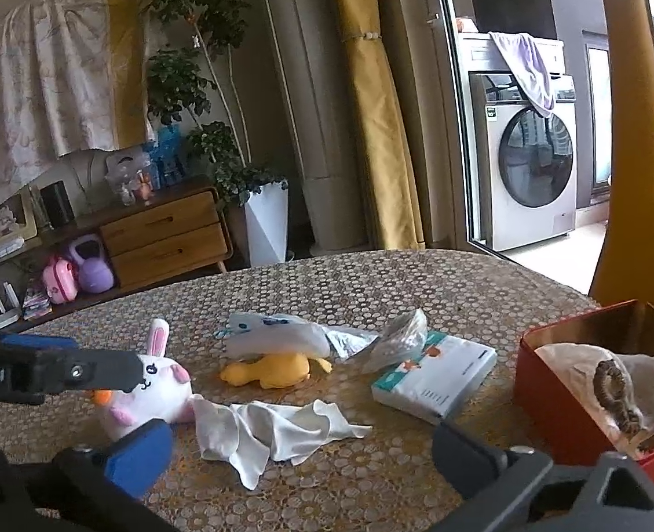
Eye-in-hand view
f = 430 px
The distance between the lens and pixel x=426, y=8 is 138 centimeters.
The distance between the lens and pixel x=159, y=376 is 40 centimeters.
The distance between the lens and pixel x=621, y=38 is 55 centimeters.
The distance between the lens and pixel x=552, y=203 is 187 centimeters.
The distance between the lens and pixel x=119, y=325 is 67 centimeters.
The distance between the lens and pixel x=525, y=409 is 36 centimeters.
